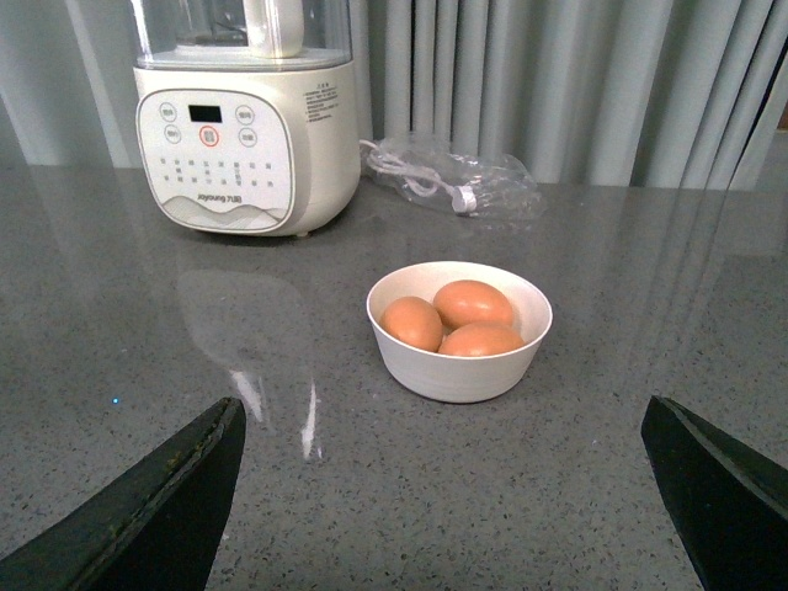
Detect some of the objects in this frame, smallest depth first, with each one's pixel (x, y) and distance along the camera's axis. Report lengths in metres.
white bowl: [435, 377]; 0.284 m
brown egg: [479, 339]; 0.287 m
brown egg: [413, 321]; 0.307 m
brown egg: [458, 303]; 0.334 m
white power cord: [424, 181]; 0.623 m
clear plastic bag: [422, 170]; 0.632 m

